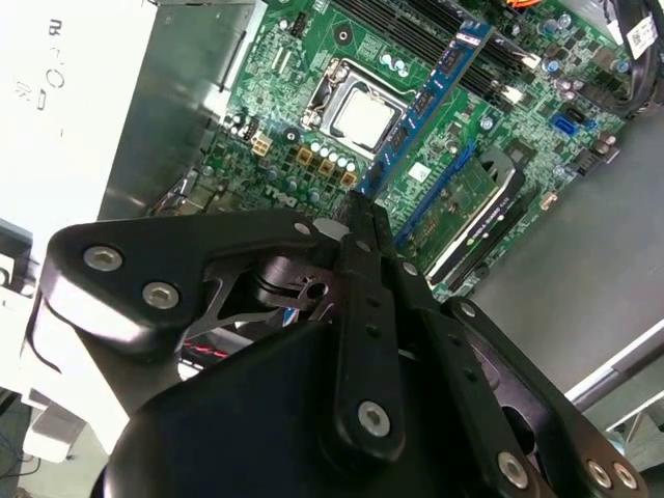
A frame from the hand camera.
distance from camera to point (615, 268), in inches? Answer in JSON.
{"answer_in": 8.8}

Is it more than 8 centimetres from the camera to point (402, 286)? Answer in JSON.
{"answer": true}

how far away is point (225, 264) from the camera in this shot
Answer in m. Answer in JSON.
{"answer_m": 0.095}

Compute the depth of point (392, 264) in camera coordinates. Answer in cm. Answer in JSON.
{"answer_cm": 13.0}

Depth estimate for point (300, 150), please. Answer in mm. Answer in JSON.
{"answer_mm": 296}

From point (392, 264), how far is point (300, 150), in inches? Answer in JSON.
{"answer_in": 7.3}

